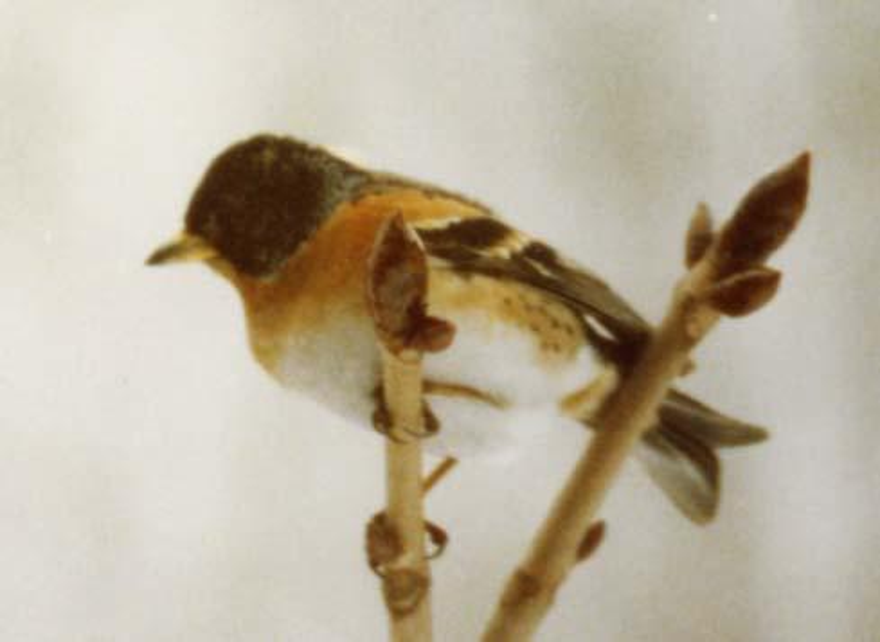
Operator: How much length does the bird have?
Robot: 5 in
Operator: Ignore everything else; how wide is the bird?
Robot: 2 in
Operator: Tell me the distance between the camera and the bird.
Robot: 17 in
